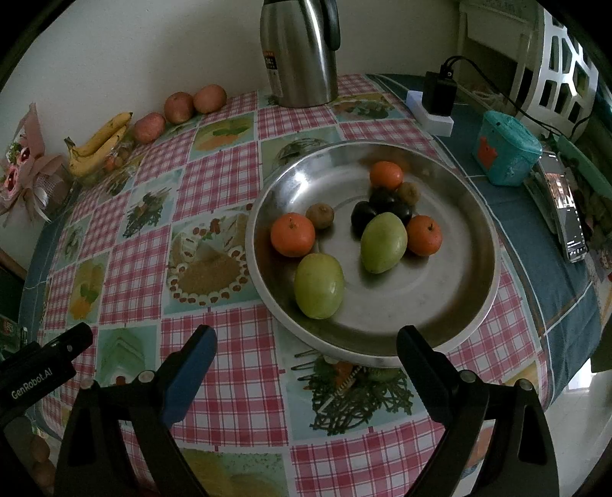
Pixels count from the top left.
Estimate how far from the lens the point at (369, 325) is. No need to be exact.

18 cm

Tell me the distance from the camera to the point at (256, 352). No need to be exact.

19 cm

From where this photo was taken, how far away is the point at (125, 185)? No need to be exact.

34 cm

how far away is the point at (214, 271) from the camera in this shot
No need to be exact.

23 cm

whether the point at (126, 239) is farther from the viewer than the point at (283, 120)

No

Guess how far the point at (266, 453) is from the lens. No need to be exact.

14 cm

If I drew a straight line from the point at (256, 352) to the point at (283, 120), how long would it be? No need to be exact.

35 cm

